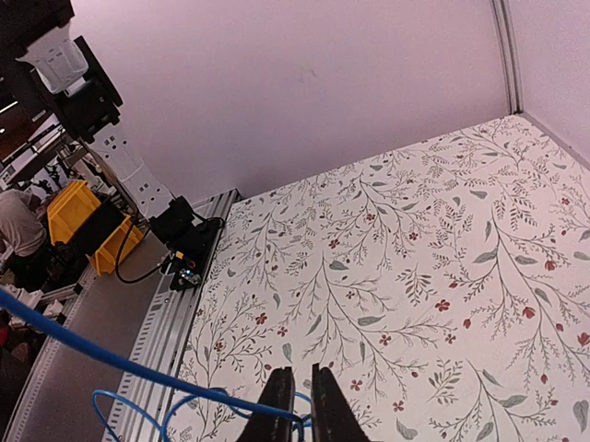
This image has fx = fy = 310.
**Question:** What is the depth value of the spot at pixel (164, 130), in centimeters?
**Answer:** 71.5 cm

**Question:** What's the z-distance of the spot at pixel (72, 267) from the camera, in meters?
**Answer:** 2.832 m

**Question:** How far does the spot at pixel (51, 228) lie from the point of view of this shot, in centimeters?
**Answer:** 61.7 cm

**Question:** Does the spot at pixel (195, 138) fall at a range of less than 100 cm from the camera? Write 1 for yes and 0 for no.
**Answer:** 1

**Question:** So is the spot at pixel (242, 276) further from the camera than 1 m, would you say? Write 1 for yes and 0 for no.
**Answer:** 0

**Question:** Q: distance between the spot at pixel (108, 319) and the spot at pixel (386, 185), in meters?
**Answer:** 0.650 m

